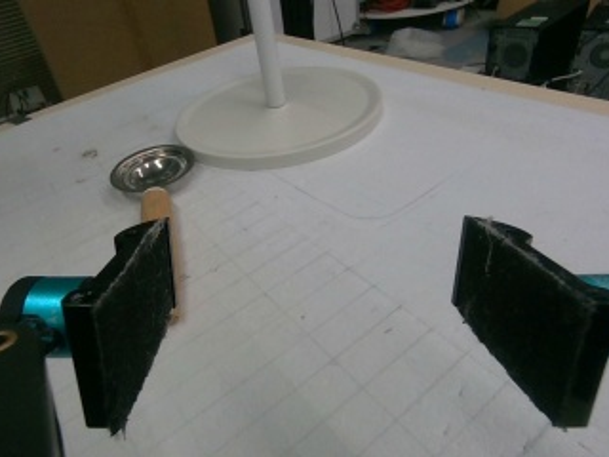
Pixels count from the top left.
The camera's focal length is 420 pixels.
(1) Say the depth of the spot at x=136, y=417. A rough figure will do. Reply in plain English.
Solution: Somewhere near 19 centimetres.
(2) From the camera, how far is the spot at x=554, y=339? A rough figure will do. Reply in plain English.
Solution: Around 7 centimetres.
(3) Give me the direct distance from the spot at x=413, y=172 to the spot at x=136, y=417. A rough figure will do. Reply in plain English.
Solution: I'd say 24 centimetres.
(4) Which has more distance from the camera: the spot at x=413, y=172 or the spot at x=231, y=298? Reply in plain English.
Solution: the spot at x=413, y=172
(5) The spot at x=349, y=263 or the spot at x=604, y=347, farther from camera? Reply in plain English.
Solution: The spot at x=349, y=263, it's more distant.
(6) Compute the depth of the spot at x=425, y=33 in camera coordinates. A rough figure will do. Reply in plain English.
Solution: Close to 254 centimetres.
(7) Measure how far the spot at x=425, y=33 and the spot at x=604, y=347 are from each other. A rough figure will do. Reply in plain English.
Solution: The distance is about 282 centimetres.
(8) Using depth, how far is the spot at x=554, y=339 from the spot at x=231, y=298? A rough figure will do. Reply in plain English.
Solution: ~19 centimetres
